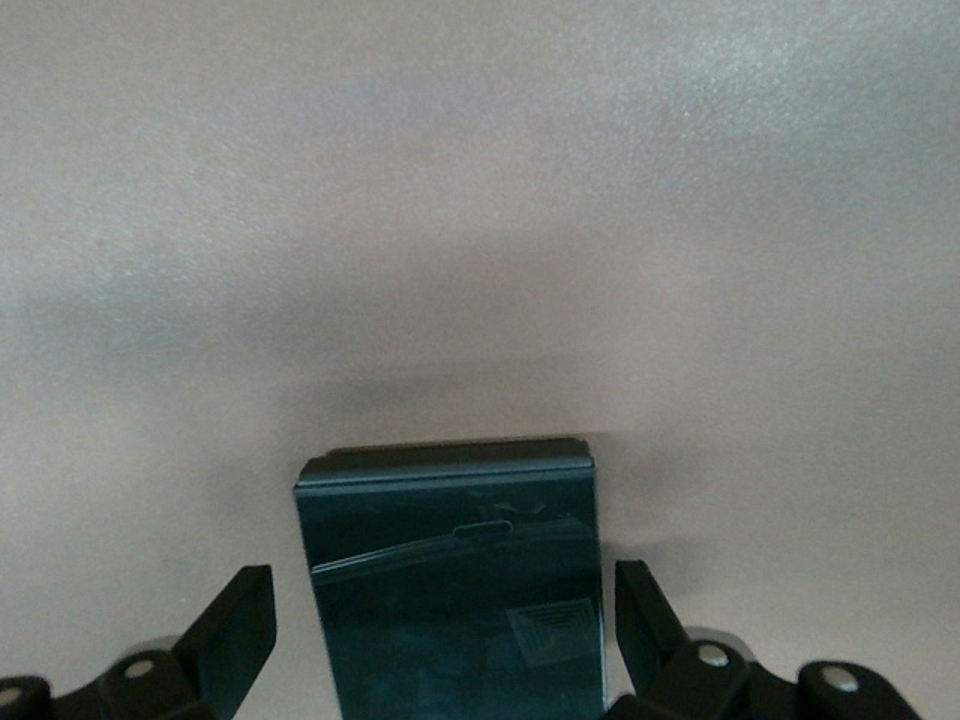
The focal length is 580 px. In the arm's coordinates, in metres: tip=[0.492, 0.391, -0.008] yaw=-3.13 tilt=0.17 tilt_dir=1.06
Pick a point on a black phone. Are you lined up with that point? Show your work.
Black phone: at (452, 587)
Going straight down, the gripper lands at: (445, 573)
Gap right in the picture ≈ 0.005 m
Gap up in the picture ≈ 0.016 m, after correcting for the viewing angle (in raw pixels, the point is below the landing spot)
Picture right, in the arm's axes = (cos(yaw), sin(yaw)) = (cos(-3.13), sin(-3.13)) = (-1.000, -0.012)
Picture up, in the arm's axes = (-sin(yaw), cos(yaw)) = (0.012, -1.000)
Move = gap right × picture right + gap up × picture up = 0.005 × (-1.000, -0.012) + 0.016 × (0.012, -1.000) = (-0.005, -0.016) m
New position = tip + move = (0.492, 0.391) + (-0.005, -0.016) = (0.487, 0.375) m
Distance to move = √((-0.005)² + (-0.016)²) = 0.017 m
Lined up (within 0.02 m)? 0.017 < 0.02, so yes
